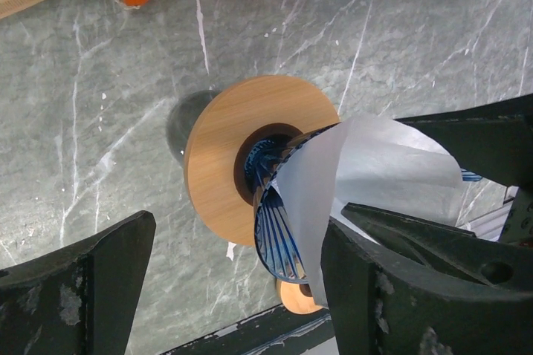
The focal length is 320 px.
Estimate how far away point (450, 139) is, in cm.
17.4
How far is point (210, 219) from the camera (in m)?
0.21
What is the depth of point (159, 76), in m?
0.30
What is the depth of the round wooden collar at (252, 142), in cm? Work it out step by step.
Physical size ≈ 10.9 cm
Edge pixels: (201, 217), (296, 78)
Apparent size = √((296 − 201)² + (217 − 78)²) = 168 px
Distance = focal length × physical size ÷ apparent size = 320 × 10.9 ÷ 168 = 20.8 cm
